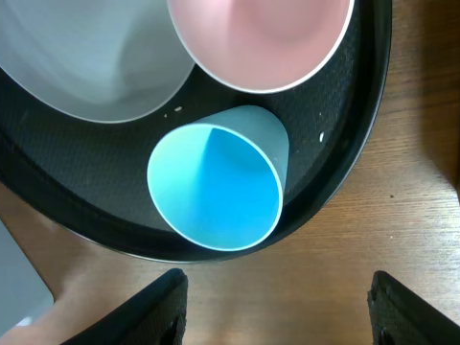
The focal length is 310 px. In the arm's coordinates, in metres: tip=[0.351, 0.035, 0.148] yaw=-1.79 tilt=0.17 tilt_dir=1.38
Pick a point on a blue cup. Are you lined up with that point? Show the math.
Blue cup: pixel (216, 187)
Where the gripper would land: (312, 134)
Error right in the picture: about -0.064 m
Error up in the picture: about -0.032 m
Picture right, in the arm's axes = (cos(yaw), sin(yaw)) = (cos(-1.79), sin(-1.79)) = (-0.217, -0.976)
Picture up, in the arm's axes = (-sin(yaw), cos(yaw)) = (0.976, -0.217)
Move = error right * picture right + error up * picture up = -0.064 * (-0.217, -0.976) + (-0.032) * (0.976, -0.217) = (-0.017, 0.069) m
Goal = tip + move = (0.351, 0.035) + (-0.017, 0.069) = (0.334, 0.104) m
Length of the move = sqrt((-0.017)^2 + 0.069^2) = 0.071 m
Lined up (within 0.02 m)? 0.071 >= 0.02, so no
